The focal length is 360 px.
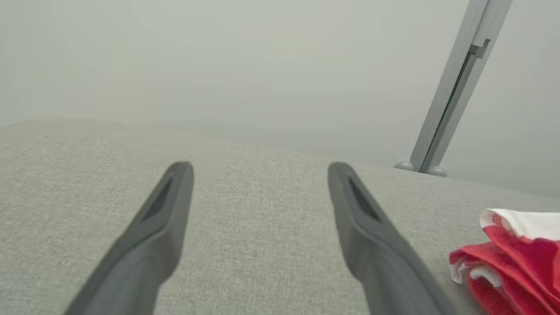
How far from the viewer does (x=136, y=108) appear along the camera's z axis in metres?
0.754

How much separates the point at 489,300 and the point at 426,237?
0.087 meters

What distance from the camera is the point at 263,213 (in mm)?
312

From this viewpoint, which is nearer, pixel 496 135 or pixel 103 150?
pixel 103 150

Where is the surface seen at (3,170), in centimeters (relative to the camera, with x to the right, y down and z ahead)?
(-25.8, 1.2, 32.1)

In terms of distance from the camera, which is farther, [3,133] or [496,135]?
[496,135]

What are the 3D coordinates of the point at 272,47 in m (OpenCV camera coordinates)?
(-0.016, -0.209, 0.666)

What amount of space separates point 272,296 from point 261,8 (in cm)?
54.0

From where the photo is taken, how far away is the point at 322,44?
655 mm

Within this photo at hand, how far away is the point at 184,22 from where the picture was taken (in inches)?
25.95

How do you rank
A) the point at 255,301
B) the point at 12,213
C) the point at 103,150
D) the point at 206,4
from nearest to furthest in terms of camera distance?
the point at 255,301 < the point at 12,213 < the point at 103,150 < the point at 206,4

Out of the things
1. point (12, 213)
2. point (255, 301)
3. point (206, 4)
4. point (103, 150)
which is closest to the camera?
point (255, 301)

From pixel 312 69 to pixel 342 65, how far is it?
0.057 m

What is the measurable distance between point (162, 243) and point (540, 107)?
810 mm

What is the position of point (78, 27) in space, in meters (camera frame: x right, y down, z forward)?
(-0.402, -0.260, 0.685)

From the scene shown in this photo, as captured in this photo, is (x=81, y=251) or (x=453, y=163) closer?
(x=81, y=251)

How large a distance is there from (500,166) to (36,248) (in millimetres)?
810

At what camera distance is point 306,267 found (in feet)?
0.855

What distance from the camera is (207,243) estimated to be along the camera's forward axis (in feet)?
0.878

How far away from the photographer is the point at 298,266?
261 millimetres

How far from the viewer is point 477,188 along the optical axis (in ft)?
1.351

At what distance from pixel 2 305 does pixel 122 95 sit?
612 mm

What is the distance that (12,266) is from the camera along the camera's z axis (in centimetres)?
22.6
